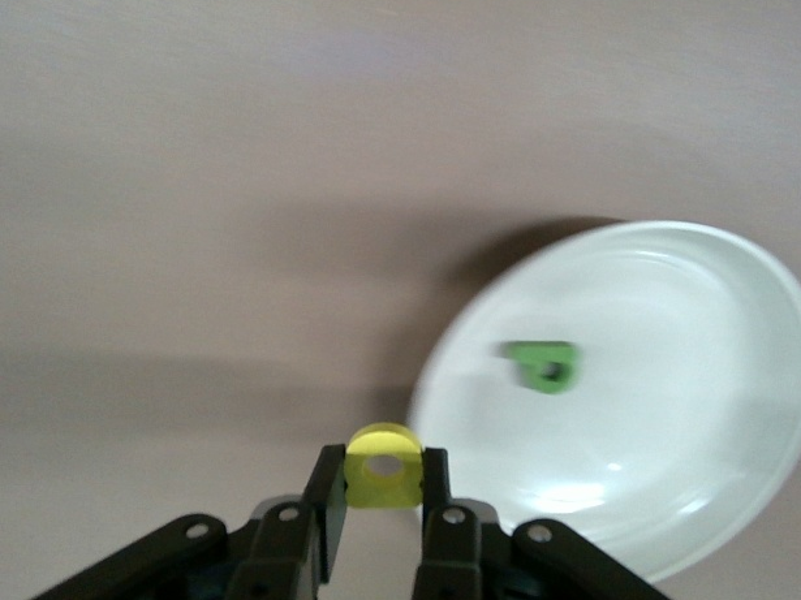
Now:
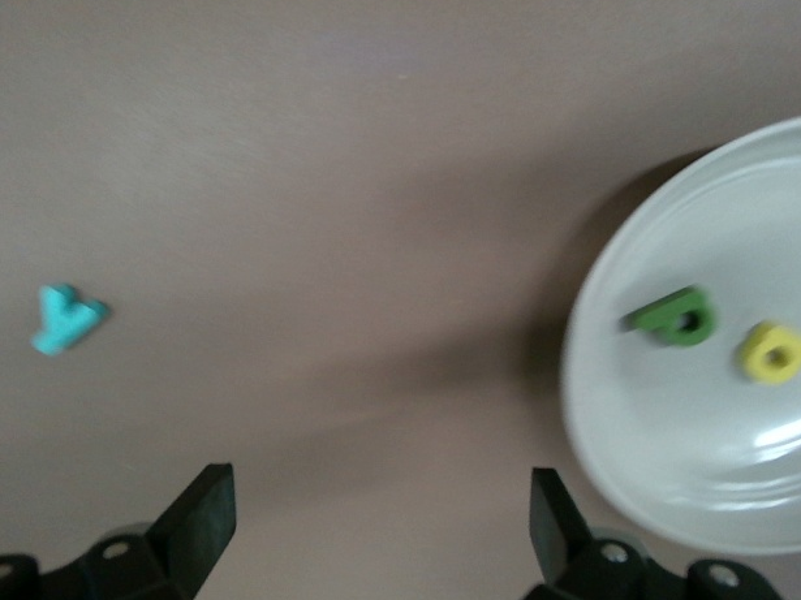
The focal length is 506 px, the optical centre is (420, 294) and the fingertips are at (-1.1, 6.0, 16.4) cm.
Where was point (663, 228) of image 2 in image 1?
[565, 277]
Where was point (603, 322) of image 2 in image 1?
[485, 339]
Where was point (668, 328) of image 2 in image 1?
[534, 369]
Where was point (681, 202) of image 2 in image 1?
[582, 258]
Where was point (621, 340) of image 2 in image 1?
[494, 362]
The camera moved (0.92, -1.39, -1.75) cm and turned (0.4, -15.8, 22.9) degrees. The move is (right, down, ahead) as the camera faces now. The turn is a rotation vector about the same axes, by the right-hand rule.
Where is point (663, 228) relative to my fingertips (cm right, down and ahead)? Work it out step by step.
In image 1: (565, 277)
Lens distortion: small
With the camera's turn undone = (565, 277) rotated by (-0.4, 15.8, -22.9) degrees = (709, 187)
Disparity in x = 709 - 663 = 46 px
Pixels from centre = 709 - 420 = 289 px
Depth = (focal length * move right - pixels from centre * move ahead) / disparity = (506 * 0.92 - 289 * (-1.75)) / 46 = (465.52 - (-505.75)) / 46 = 971.27 / 46 = 21.1 cm
Right of the camera = (x - centre x) * depth / focal length = (663 - 420) * 21.1 / 506 = 10.1 cm
Down from the camera = (y - centre y) * depth / focal length = (228 - 294) * 21.1 / 506 = -2.8 cm
Offset = (right, down, depth) - fingertips = (10.1, -2.8, 21.1) - (-1.1, 6.0, 16.4) = (11.2, -8.8, 4.7) cm
Is that point where the fingertips would close? no
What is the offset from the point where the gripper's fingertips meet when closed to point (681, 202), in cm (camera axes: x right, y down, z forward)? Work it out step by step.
In image 1: (582, 258)
Lens distortion: small
With the camera's turn undone = (582, 258) rotated by (-0.4, 15.8, -22.9) degrees = (719, 159)
Disparity in y = 159 - 202 = -43 px
Pixels from centre = 159 - 294 = -135 px
Depth = (focal length * move down - pixels from centre * move ahead) / disparity = (506 * (-1.39) - (-135) * (-1.75)) / (-43) = (-703.34 - 236.25) / (-43) = -939.59 / (-43) = 21.9 cm
Right of the camera ~ 11.5 cm
Down from the camera ~ -4.0 cm
Offset = (right, down, depth) - fingertips = (11.5, -4.0, 21.9) - (-1.1, 6.0, 16.4) = (12.6, -10.0, 5.5) cm
Is that point where the fingertips would close? no
